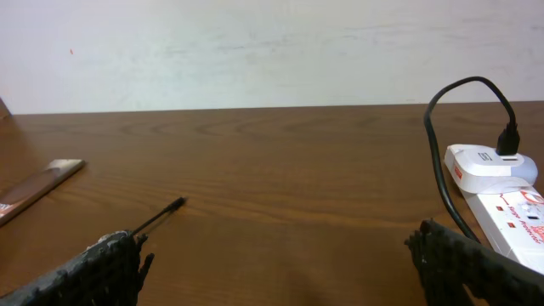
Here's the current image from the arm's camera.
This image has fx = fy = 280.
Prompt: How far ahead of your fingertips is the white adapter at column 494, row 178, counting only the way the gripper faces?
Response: 7.2 in

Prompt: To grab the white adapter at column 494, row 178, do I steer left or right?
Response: right

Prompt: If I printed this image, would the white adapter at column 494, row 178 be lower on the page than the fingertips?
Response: no

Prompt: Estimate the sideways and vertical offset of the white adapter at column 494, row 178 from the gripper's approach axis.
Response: right 9.4 in and down 2.9 in

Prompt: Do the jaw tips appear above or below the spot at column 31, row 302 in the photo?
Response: above

